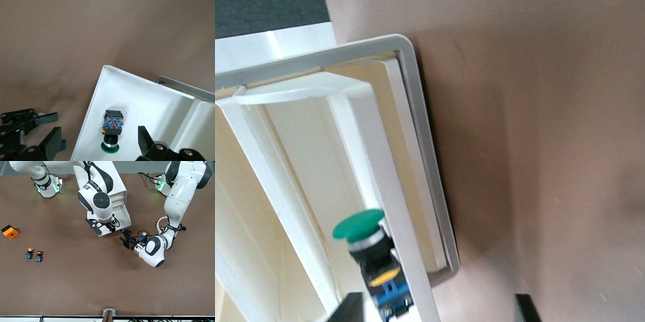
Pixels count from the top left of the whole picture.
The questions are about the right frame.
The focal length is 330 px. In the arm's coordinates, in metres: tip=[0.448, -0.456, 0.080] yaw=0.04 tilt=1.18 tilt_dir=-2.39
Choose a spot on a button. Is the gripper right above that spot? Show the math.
Button: at (368, 245)
Where the gripper would land: (566, 250)
Error right in the image: about -0.091 m
Error up in the image: about -0.033 m
Image right, in the arm's axes = (cos(yaw), sin(yaw)) = (cos(0.04), sin(0.04)) = (0.999, 0.040)
Image up, in the arm's axes = (-sin(yaw), cos(yaw)) = (-0.040, 0.999)
Move = error right * image right + error up * image up = -0.091 * (0.999, 0.040) + (-0.033) * (-0.040, 0.999) = (-0.090, -0.037) m
Goal = tip + move = (0.448, -0.456) + (-0.090, -0.037) = (0.358, -0.493) m
Distance to move = sqrt((-0.090)^2 + (-0.037)^2) = 0.097 m
Lined up (within 0.02 m)? 0.097 >= 0.02, so no
